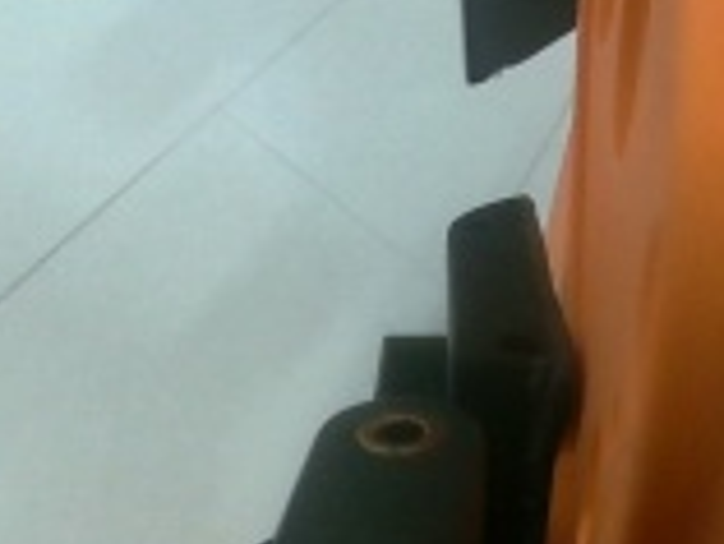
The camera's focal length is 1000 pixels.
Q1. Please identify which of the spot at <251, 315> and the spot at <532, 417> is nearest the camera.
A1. spot at <532, 417>

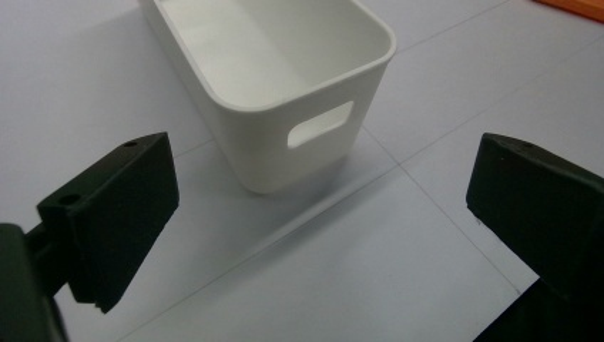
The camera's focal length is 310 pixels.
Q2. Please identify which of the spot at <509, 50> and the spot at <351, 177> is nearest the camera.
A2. spot at <351, 177>

